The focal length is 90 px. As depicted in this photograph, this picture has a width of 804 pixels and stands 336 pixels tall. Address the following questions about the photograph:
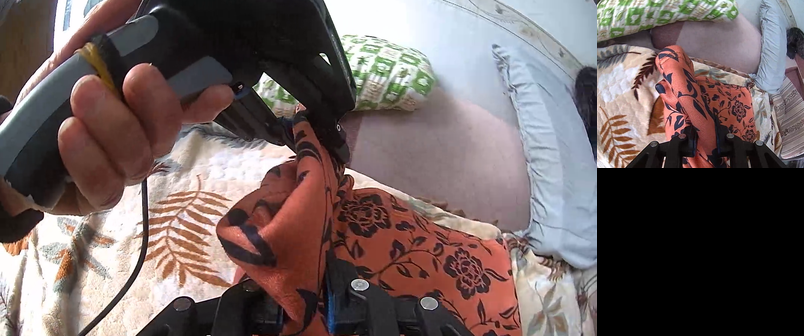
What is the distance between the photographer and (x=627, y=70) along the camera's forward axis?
193mm

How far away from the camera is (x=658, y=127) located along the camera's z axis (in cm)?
21.2

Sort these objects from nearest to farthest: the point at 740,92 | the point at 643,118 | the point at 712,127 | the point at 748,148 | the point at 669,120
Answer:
the point at 748,148 < the point at 712,127 < the point at 669,120 < the point at 643,118 < the point at 740,92

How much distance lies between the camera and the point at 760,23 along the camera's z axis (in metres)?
0.350

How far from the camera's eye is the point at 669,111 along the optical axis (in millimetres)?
153

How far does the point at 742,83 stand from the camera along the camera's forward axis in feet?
1.449

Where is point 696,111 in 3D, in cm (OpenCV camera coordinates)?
(-0.4, 2.5, 8.6)

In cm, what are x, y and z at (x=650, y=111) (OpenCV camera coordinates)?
(-12.9, 6.7, 21.5)

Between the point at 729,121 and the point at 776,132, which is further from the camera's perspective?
the point at 776,132

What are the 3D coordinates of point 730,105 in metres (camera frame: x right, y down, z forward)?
(0.085, 0.060, 0.257)

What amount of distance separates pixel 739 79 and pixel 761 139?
1.012 feet

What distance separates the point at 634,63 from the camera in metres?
0.201

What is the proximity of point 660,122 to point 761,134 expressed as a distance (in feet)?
1.359

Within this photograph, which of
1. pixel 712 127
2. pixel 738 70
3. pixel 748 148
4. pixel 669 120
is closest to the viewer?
pixel 748 148

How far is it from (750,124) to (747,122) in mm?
17

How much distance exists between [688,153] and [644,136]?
8.60 inches

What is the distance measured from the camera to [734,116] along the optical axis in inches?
9.80

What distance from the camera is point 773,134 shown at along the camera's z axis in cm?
33.6

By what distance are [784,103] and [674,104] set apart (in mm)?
727

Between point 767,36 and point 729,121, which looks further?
point 767,36

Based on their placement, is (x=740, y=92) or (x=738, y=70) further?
(x=738, y=70)

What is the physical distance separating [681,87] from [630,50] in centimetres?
21.7

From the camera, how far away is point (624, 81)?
18.4 centimetres
